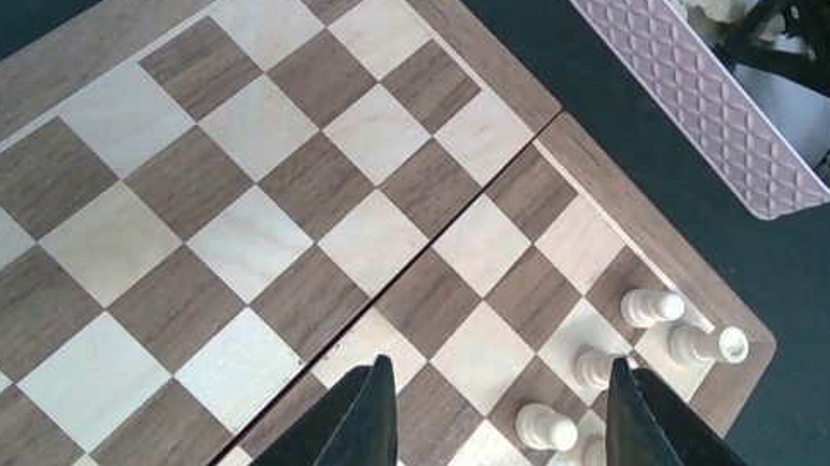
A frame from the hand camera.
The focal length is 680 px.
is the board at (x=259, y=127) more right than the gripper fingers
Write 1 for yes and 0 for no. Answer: 0
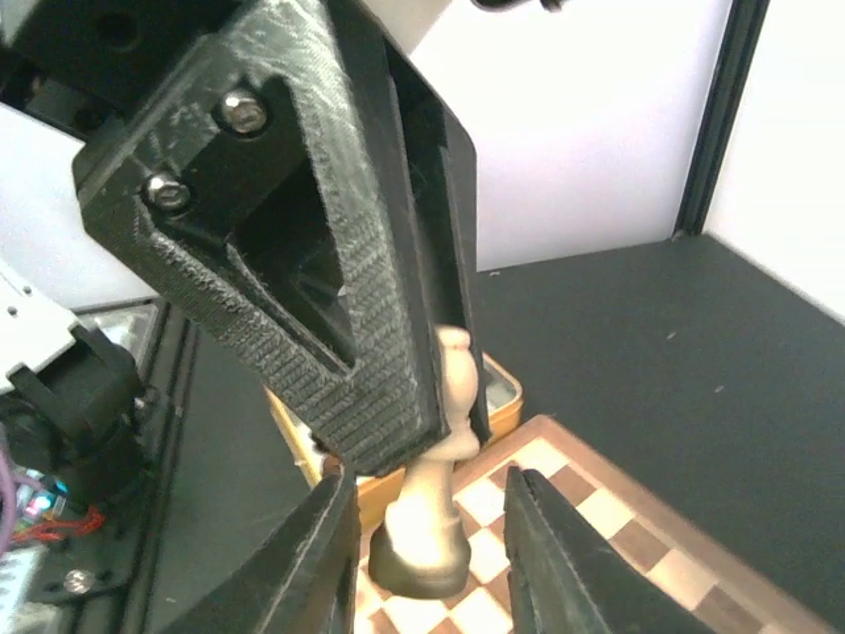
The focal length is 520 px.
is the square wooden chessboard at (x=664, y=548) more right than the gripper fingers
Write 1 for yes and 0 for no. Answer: 1
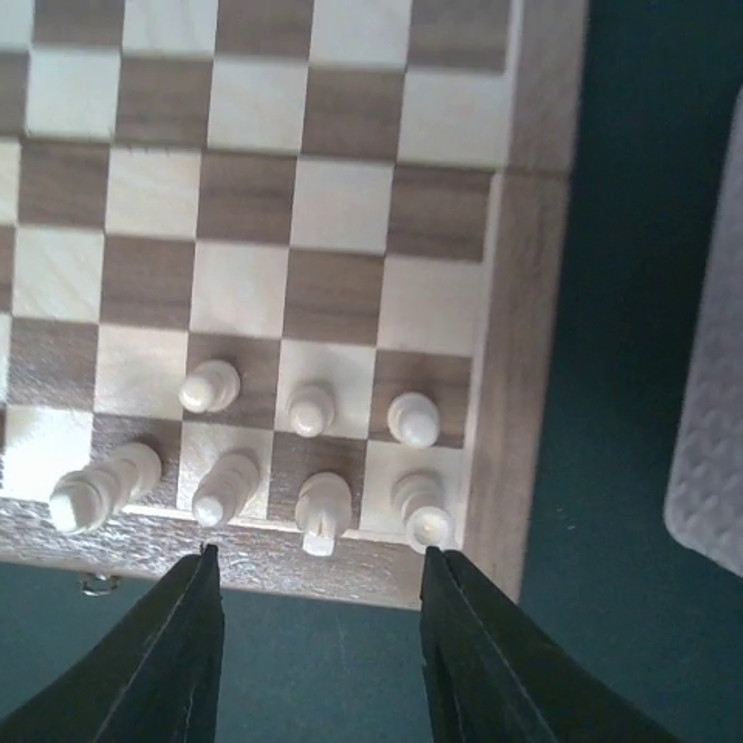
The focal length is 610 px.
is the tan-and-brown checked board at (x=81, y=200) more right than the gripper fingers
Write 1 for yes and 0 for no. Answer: 0
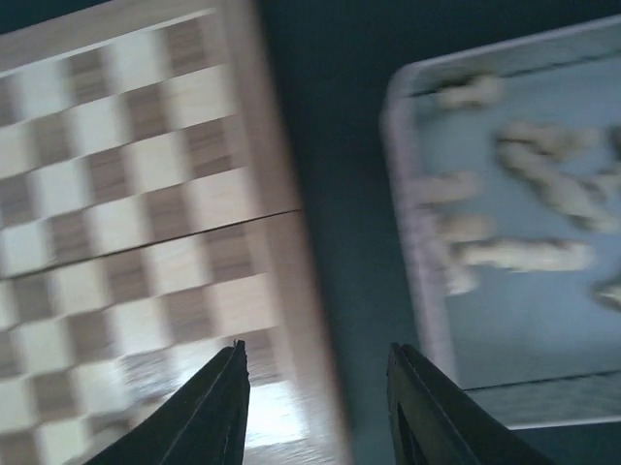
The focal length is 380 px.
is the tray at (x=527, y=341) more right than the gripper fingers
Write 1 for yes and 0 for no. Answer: 1
